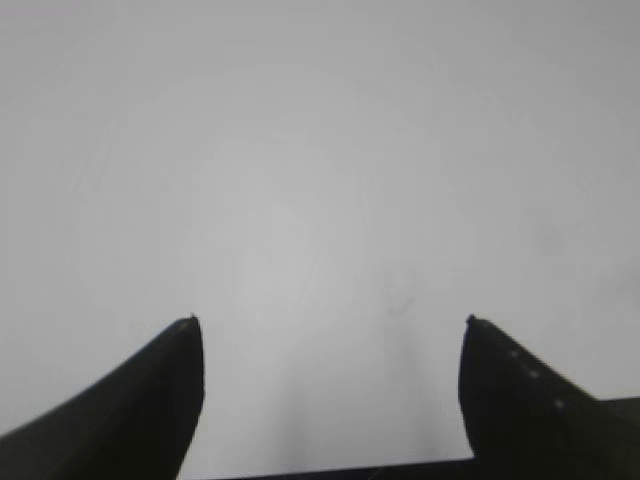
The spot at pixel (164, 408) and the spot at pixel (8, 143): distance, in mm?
Around 316 mm, point to point.
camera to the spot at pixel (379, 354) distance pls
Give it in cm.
The spot at pixel (379, 354) sits about 29.5 cm away.
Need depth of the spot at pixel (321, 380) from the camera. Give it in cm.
About 29.1 cm.
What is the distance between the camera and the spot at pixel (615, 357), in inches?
11.7 in or so.
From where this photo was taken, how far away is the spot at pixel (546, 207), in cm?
Close to 32.5 cm.
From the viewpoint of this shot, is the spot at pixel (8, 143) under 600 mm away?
yes
